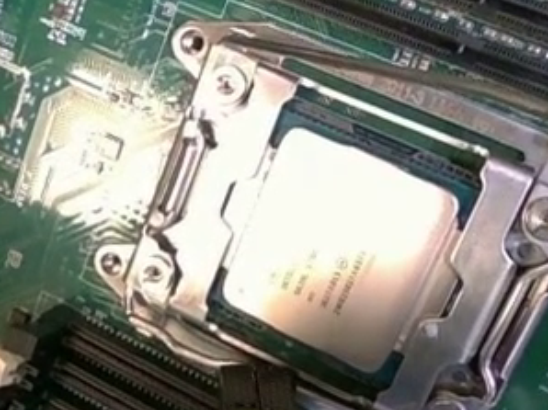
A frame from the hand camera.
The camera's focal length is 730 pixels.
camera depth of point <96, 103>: 167mm
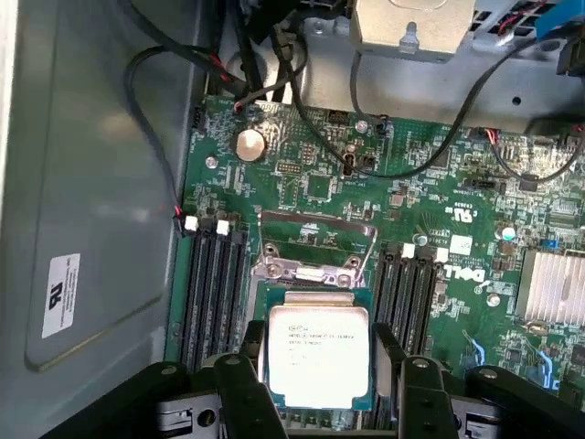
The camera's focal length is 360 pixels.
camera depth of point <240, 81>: 204mm
